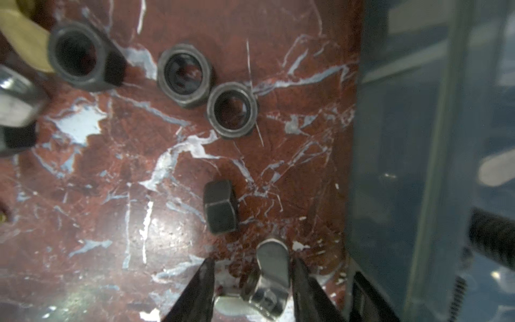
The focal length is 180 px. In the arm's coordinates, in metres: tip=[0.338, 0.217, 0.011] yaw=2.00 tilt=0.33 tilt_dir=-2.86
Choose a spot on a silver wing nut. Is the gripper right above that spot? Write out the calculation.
Silver wing nut: at (271, 265)
Where the gripper would land: (253, 264)
Offset right in the picture ~ 0.009 m
Offset up in the picture ~ 0.005 m
Picture right, in the arm's axes = (cos(yaw), sin(yaw)) = (cos(2.00), sin(2.00)) = (-0.416, 0.909)
Picture up, in the arm's axes = (-sin(yaw), cos(yaw)) = (-0.909, -0.416)
Move = offset right * picture right + offset up * picture up = 0.009 * (-0.416, 0.909) + 0.005 * (-0.909, -0.416) = (-0.008, 0.006) m
Target = tip + move = (0.338, 0.217) + (-0.008, 0.006) = (0.330, 0.223) m
Length of the move = sqrt((-0.008)**2 + 0.006**2) = 0.010 m
Lined up (within 0.02 m)? 0.010 < 0.02, so yes
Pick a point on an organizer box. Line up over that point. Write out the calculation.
Organizer box: at (390, 167)
Where the gripper would land: (253, 264)
Offset right in the picture ~ 0.047 m
Offset up in the picture ~ 0.053 m
Picture right, in the arm's axes = (cos(yaw), sin(yaw)) = (cos(2.00), sin(2.00)) = (-0.416, 0.909)
Picture up, in the arm's axes = (-sin(yaw), cos(yaw)) = (-0.909, -0.416)
Move = offset right * picture right + offset up * picture up = 0.047 * (-0.416, 0.909) + 0.053 * (-0.909, -0.416) = (-0.068, 0.021) m
Target = tip + move = (0.338, 0.217) + (-0.068, 0.021) = (0.270, 0.238) m
Length of the move = sqrt((-0.068)**2 + 0.021**2) = 0.071 m
Already lined up (within 0.02 m)? 0.071 >= 0.02, so no
